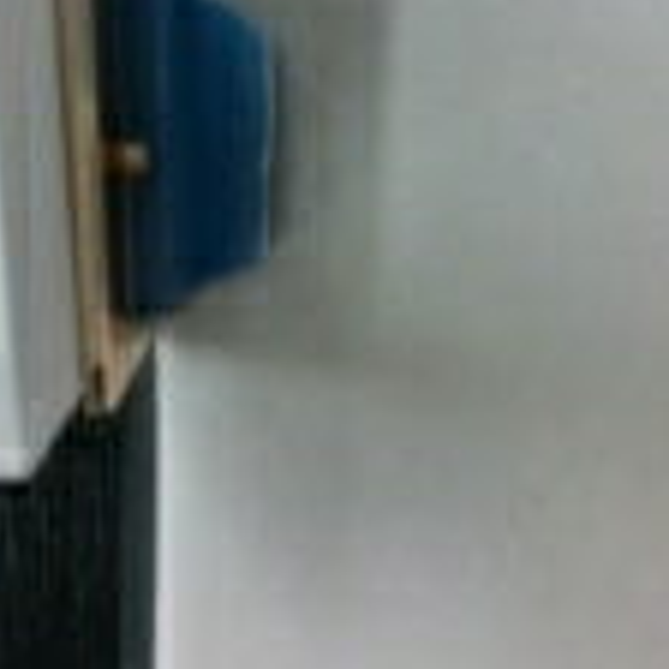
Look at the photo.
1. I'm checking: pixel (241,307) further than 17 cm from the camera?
no
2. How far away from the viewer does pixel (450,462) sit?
11.1 cm
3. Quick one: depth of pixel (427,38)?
9.8 cm
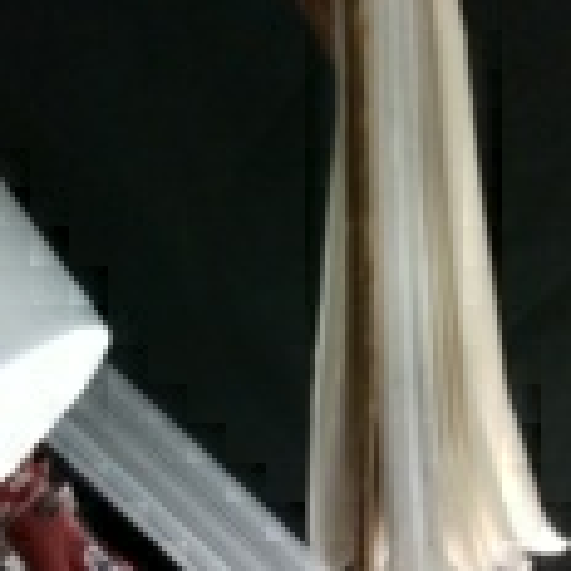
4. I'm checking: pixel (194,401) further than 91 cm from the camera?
no
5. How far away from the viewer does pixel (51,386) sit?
19.7 cm
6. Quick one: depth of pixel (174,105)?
55.6 cm
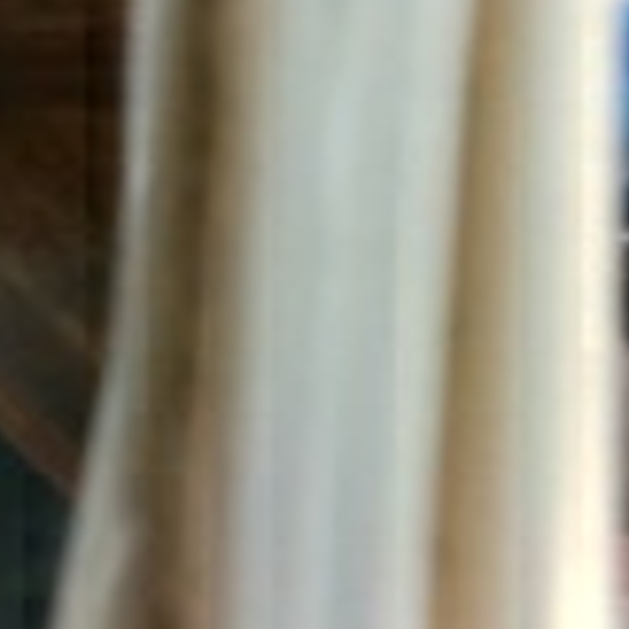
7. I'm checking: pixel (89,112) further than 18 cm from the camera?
yes
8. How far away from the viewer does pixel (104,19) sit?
28.8 cm
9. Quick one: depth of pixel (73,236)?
34.2 cm
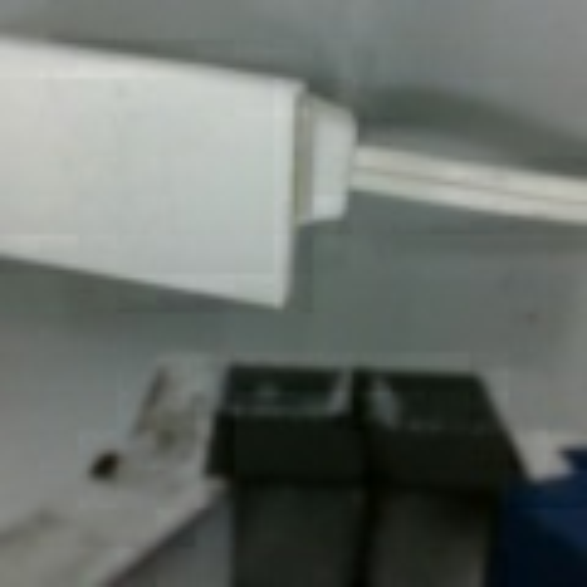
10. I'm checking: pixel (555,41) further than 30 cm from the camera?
no
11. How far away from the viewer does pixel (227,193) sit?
10.1 cm
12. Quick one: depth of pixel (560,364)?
14.5 cm
